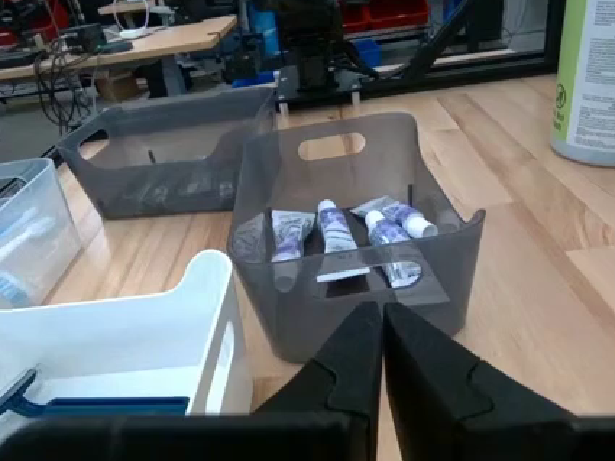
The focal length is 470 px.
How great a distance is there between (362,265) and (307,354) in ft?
0.240

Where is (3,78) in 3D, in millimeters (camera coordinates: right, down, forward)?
(-1159, -580, 1881)

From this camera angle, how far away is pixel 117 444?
1.40 inches

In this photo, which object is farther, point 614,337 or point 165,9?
point 165,9

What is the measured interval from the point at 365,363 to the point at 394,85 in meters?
0.681

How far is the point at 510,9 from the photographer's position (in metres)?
3.966

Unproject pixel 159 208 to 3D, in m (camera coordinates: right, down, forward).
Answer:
(-0.144, -0.021, 0.471)

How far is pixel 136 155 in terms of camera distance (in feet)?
1.842

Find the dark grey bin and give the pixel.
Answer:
(350, 249)

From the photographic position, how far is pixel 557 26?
658mm

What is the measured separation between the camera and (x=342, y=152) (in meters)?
0.411

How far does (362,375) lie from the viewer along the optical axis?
69 mm

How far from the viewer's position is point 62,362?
29.4 centimetres

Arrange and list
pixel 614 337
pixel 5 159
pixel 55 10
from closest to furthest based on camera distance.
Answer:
1. pixel 614 337
2. pixel 5 159
3. pixel 55 10

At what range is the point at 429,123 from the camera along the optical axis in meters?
0.584

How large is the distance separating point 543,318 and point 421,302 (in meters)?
0.089

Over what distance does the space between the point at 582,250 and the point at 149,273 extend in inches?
13.30

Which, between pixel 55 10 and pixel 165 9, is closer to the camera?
pixel 165 9
